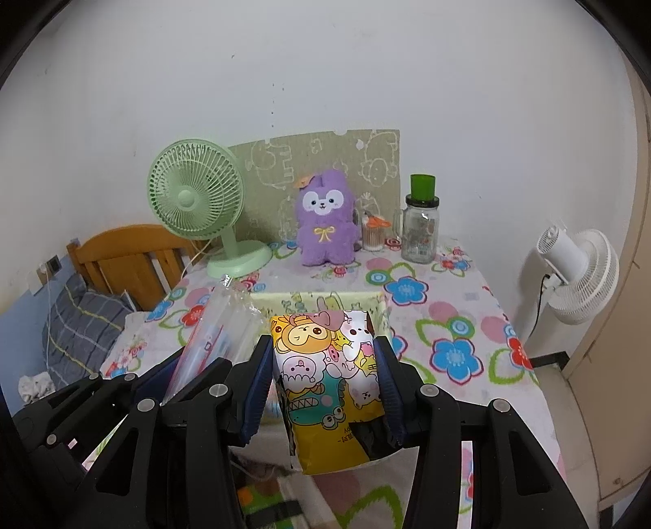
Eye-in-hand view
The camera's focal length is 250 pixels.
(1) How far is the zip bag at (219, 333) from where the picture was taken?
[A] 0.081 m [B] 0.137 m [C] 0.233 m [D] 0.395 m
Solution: B
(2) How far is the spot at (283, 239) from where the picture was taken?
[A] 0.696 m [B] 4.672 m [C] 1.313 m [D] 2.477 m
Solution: A
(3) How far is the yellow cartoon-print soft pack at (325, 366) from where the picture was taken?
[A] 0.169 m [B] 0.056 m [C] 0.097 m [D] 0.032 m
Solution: C
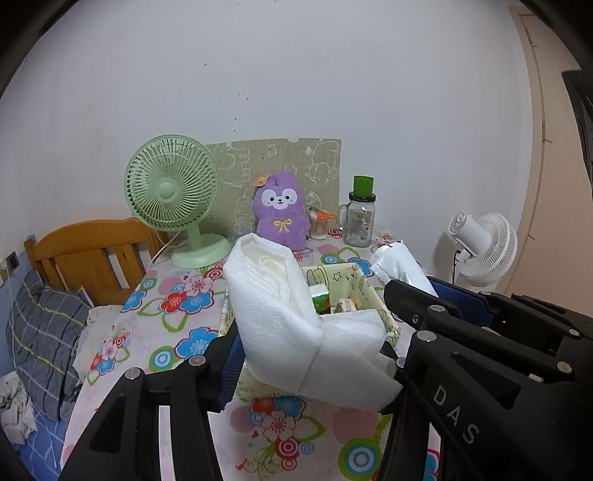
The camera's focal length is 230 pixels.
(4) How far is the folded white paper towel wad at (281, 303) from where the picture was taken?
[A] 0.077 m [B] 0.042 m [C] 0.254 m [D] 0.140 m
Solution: A
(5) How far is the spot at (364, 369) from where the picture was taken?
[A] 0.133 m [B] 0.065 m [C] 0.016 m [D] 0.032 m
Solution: B
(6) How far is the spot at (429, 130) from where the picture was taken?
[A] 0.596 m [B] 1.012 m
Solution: A
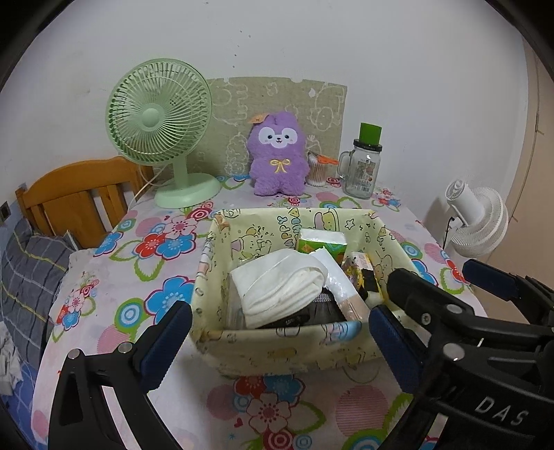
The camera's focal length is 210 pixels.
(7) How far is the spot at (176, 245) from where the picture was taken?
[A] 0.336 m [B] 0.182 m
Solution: A
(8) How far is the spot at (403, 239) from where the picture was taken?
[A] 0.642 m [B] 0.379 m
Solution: B
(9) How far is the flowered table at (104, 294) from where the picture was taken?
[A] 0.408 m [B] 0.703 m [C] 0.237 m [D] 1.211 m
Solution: C
